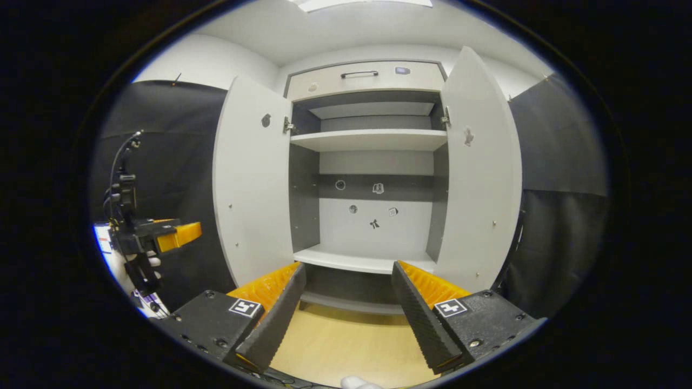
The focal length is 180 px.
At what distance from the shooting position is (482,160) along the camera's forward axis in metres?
0.211

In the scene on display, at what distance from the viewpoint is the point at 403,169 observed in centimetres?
64.9

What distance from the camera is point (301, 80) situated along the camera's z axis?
44.4 centimetres

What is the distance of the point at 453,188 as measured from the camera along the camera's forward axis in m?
0.372

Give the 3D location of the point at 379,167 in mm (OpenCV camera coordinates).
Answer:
(130, -143, 672)

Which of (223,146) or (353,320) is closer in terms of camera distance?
(223,146)

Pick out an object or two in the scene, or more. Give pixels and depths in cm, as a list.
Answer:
- closed drawer (367, 75): 39.4 cm
- shoe cabinet (373, 189): 69.3 cm

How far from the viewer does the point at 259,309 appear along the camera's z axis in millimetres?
64

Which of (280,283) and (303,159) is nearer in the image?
(280,283)

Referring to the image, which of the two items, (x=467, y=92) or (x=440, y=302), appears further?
(x=467, y=92)

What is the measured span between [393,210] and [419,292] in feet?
2.002

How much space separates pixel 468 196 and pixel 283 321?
0.356 metres

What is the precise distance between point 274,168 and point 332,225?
16.08 inches

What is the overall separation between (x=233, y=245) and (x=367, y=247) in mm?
546

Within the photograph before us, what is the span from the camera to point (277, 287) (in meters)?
0.101

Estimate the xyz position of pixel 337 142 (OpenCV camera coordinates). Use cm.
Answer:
(-3.3, -20.7, 53.8)

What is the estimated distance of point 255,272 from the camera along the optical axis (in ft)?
1.293

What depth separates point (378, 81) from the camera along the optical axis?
0.391m
